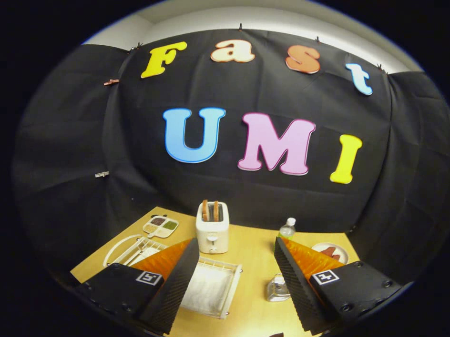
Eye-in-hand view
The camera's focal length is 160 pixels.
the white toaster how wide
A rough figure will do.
~12 centimeters

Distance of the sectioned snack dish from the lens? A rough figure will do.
~64 centimeters

